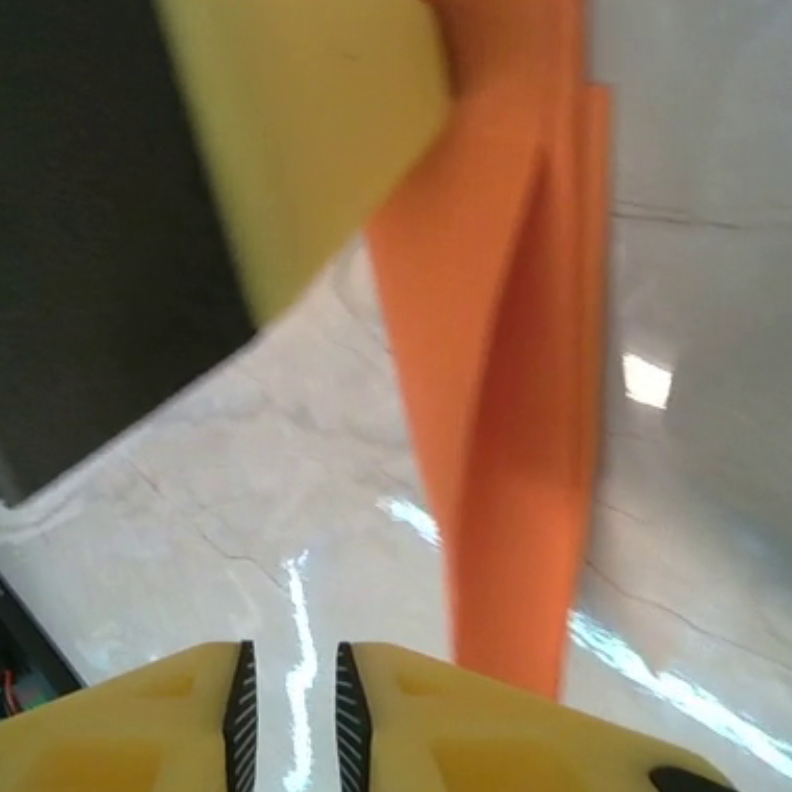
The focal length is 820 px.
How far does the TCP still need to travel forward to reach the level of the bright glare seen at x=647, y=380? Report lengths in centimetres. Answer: 1.8 cm
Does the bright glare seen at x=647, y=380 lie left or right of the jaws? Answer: right
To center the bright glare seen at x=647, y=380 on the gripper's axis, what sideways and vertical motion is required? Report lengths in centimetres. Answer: 4.1 cm to the right and 2.9 cm up
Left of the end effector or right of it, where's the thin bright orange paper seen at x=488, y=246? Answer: right
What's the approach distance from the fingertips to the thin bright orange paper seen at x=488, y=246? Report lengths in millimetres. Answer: 34 mm
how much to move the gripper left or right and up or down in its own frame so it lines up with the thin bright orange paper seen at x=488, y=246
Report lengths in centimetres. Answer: 2.5 cm to the right and 4.1 cm up
